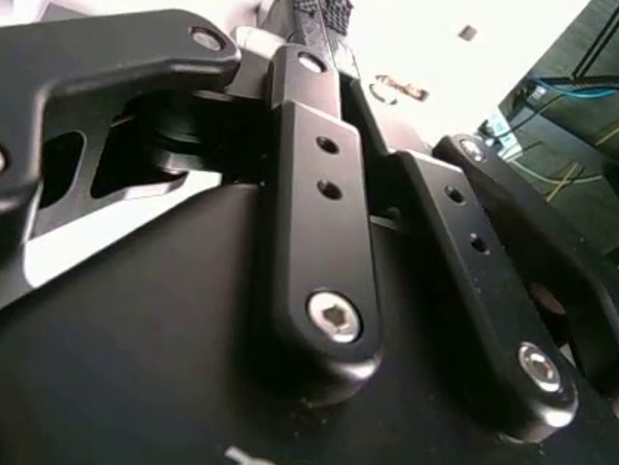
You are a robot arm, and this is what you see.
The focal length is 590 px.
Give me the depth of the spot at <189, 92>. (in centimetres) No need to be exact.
11
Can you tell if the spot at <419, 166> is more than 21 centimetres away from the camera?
no
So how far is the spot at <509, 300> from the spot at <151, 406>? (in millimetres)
55
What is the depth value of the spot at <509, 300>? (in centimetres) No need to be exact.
9
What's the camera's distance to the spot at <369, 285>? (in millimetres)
78
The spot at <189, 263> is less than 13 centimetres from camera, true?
yes
